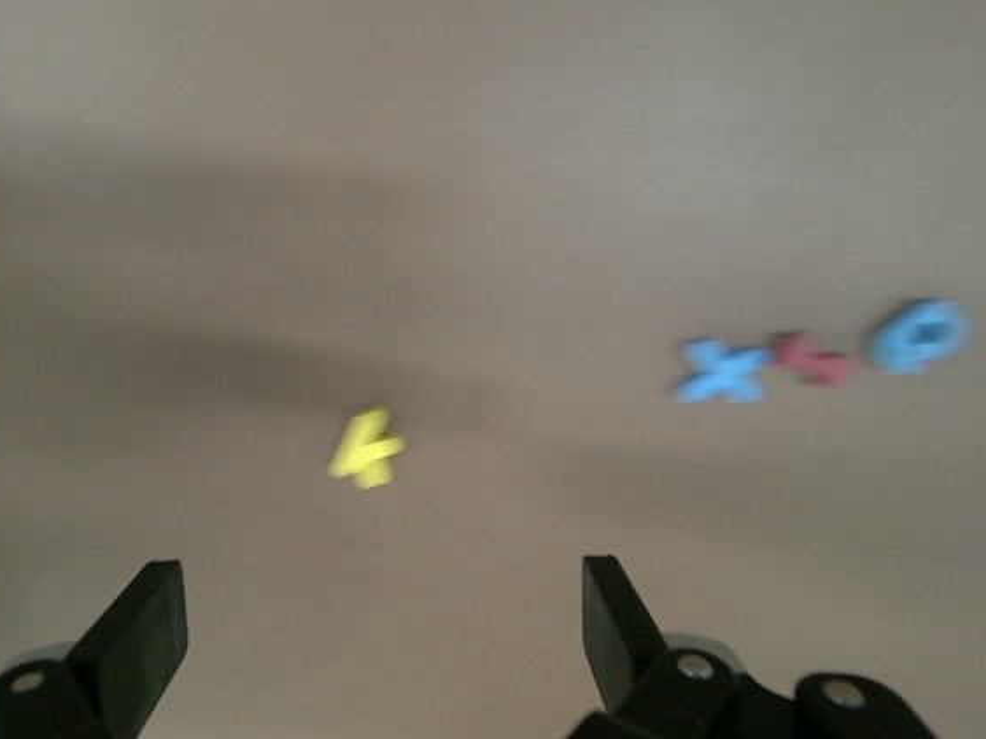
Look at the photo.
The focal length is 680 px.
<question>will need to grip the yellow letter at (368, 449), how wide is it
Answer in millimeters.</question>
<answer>It's about 25 mm across.</answer>
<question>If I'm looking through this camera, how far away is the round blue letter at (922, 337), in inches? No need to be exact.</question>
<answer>12 in.</answer>
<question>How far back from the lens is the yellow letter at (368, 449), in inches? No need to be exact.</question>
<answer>Around 12 in.</answer>
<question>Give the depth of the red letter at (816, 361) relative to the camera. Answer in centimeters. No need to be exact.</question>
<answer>Around 30 cm.</answer>
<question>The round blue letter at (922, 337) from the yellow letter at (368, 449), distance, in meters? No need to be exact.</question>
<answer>It comes to 0.25 m.</answer>
